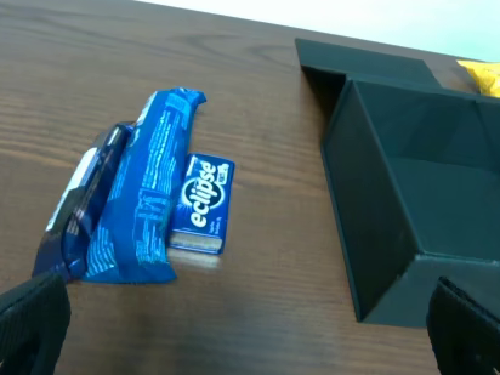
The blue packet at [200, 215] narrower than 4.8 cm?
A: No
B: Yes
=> B
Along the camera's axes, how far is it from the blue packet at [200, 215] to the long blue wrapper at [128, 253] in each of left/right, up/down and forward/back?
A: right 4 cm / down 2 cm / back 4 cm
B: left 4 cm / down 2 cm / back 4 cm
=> B
